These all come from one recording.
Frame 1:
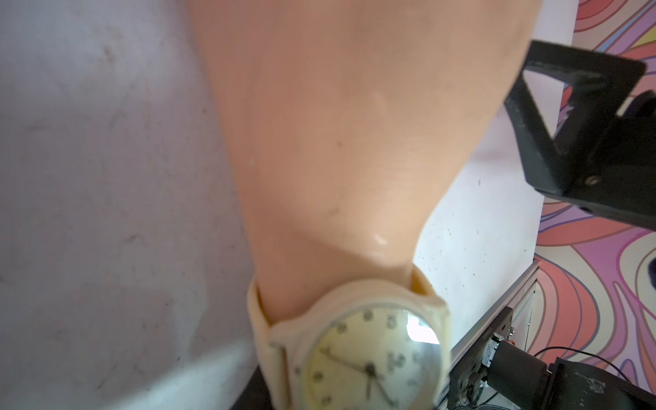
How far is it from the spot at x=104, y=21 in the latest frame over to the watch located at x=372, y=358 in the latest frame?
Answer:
10.8 cm
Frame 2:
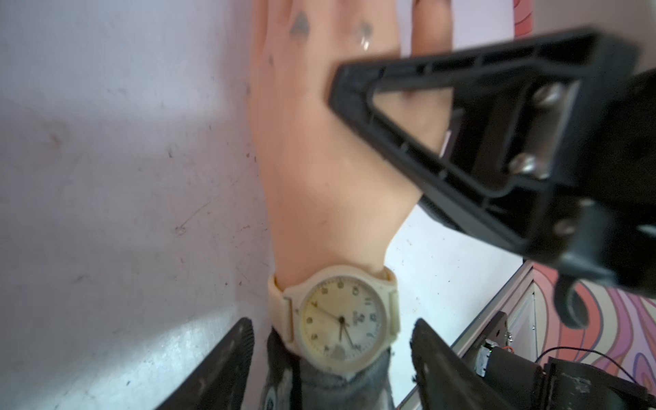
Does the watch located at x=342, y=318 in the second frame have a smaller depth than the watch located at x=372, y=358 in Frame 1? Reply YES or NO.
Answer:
NO
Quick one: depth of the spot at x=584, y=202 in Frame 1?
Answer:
12.2 cm
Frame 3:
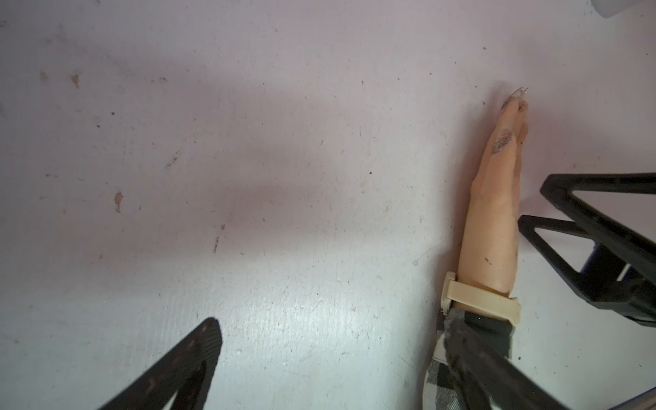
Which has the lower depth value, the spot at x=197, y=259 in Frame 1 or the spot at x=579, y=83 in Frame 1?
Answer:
The spot at x=197, y=259 in Frame 1
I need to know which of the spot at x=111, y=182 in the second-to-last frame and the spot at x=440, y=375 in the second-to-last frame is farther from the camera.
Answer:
The spot at x=111, y=182 in the second-to-last frame
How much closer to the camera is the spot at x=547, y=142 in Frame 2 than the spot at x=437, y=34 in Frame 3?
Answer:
13.3 cm
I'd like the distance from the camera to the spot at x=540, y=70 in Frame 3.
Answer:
26.3 cm
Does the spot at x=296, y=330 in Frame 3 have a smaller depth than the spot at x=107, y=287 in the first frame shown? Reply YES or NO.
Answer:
NO
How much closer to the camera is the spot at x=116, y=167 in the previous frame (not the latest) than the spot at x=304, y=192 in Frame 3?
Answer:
6.7 cm
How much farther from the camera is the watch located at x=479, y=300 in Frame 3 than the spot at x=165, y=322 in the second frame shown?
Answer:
6.6 cm
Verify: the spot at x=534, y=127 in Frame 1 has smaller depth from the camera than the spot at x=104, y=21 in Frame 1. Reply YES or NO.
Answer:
NO
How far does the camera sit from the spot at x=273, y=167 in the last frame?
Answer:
15.7 cm
